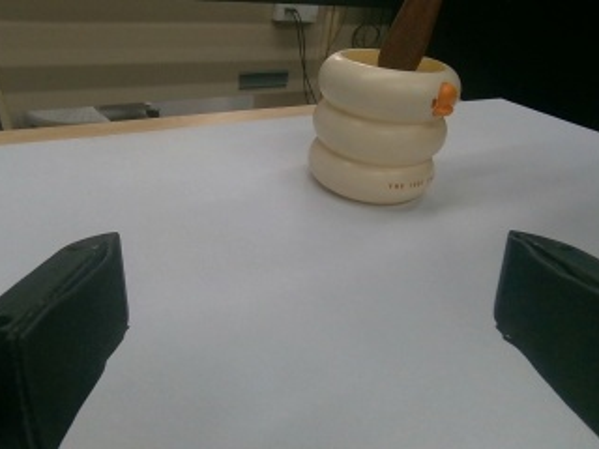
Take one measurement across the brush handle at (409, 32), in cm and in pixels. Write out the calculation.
Physical span: about 2.8 cm
Edge pixels: (392, 27), (429, 39)
Span in the image = sqrt((429 - 392)^2 + (39 - 27)^2) = 39 px
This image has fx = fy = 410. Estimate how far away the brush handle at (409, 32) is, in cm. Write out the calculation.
Depth = focal length * physical span / span in the image = 410 * 2.8 / 39 = 29.4 cm
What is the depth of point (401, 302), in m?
0.223
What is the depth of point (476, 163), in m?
0.399
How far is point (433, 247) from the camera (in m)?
0.270
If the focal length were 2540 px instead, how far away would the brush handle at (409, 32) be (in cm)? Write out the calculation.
Depth = focal length * physical span / span in the image = 2540 * 2.8 / 39 = 182.4 cm
